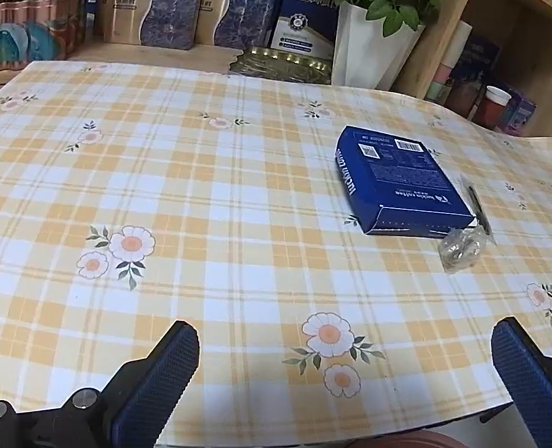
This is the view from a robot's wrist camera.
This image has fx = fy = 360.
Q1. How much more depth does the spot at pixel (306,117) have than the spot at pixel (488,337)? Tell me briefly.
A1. Approximately 24.0 cm.

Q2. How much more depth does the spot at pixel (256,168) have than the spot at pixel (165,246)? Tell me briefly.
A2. Approximately 10.6 cm.

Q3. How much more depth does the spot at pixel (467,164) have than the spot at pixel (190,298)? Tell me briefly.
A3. Approximately 28.1 cm.

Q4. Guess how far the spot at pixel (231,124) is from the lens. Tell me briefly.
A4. That's 45.7 cm.

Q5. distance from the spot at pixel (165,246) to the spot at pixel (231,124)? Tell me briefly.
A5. Close to 22.2 cm.

